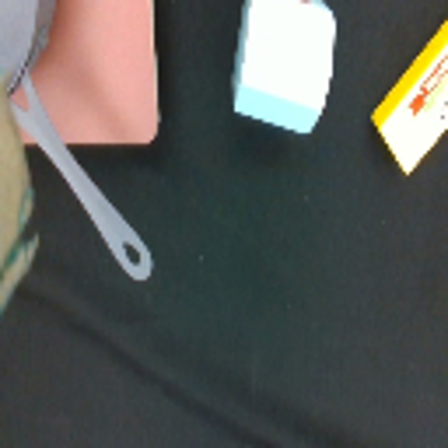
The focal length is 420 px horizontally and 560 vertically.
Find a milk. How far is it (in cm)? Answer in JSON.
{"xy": [285, 64], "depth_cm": 24.2}
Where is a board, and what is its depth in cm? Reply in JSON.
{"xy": [96, 71], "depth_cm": 27.0}
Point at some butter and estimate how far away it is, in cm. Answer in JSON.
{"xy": [418, 99], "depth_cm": 29.6}
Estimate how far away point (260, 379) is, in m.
0.385
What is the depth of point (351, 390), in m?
0.391
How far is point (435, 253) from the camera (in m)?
0.352
